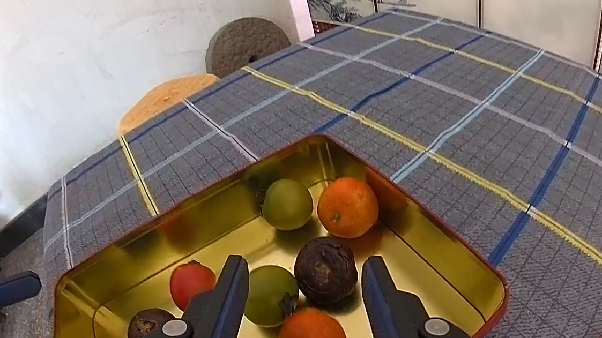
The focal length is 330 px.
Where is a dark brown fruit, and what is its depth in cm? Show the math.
Location: (325, 270)
Edge pixels: (318, 238), (331, 304)
Span in the image = sqrt((331 - 318)**2 + (304 - 238)**2) = 67 px
Actual span ~ 4.0 cm
Depth = focal length * actual span / span in the image = 330 * 4.0 / 67 = 19.7 cm
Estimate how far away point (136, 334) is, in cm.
16.8
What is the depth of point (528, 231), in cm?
19.3
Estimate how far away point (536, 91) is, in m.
0.31
